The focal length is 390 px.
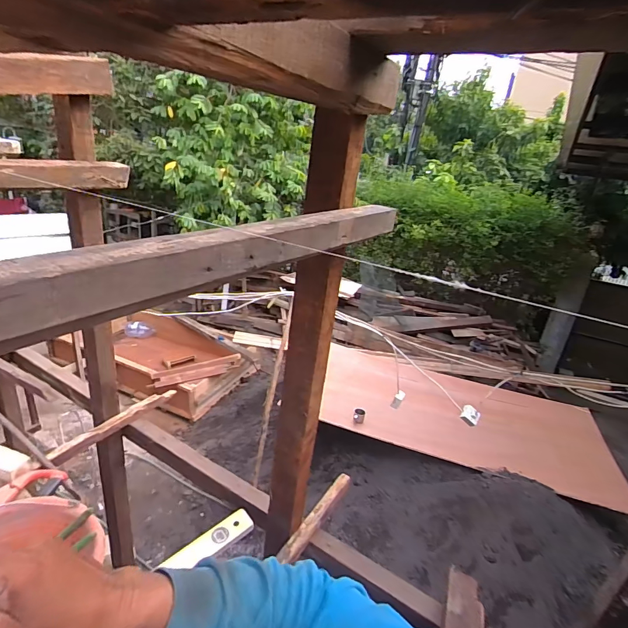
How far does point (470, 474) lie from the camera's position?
2242mm

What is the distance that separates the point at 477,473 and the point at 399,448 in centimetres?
51.2

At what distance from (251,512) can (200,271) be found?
818 millimetres

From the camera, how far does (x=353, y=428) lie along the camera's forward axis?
2653 millimetres

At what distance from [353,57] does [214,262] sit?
0.992ft

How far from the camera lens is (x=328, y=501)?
98.7 cm

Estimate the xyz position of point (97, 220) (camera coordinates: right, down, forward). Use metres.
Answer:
(-0.562, -0.243, 1.011)

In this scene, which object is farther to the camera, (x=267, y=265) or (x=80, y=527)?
(x=80, y=527)

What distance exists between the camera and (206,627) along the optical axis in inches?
13.54

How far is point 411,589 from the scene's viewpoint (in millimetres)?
852

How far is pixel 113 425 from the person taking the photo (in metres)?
1.22

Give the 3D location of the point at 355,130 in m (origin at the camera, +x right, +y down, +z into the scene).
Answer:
(0.065, -0.284, 0.604)

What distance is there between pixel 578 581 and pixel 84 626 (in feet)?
7.45

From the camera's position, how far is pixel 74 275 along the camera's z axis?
0.26 metres

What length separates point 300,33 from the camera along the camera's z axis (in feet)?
1.23

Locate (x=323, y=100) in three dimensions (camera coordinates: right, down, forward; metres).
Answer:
(0.011, -0.249, 0.454)

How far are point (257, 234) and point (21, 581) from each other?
338mm

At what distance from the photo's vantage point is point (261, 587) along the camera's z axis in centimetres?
38.2

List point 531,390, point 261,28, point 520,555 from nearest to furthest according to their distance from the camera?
1. point 261,28
2. point 520,555
3. point 531,390

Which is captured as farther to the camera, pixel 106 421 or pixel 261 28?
pixel 106 421

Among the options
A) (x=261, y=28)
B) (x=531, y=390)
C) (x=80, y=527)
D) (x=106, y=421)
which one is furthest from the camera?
(x=531, y=390)

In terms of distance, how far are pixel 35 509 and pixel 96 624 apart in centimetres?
57.1

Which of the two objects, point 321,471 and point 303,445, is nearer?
point 303,445
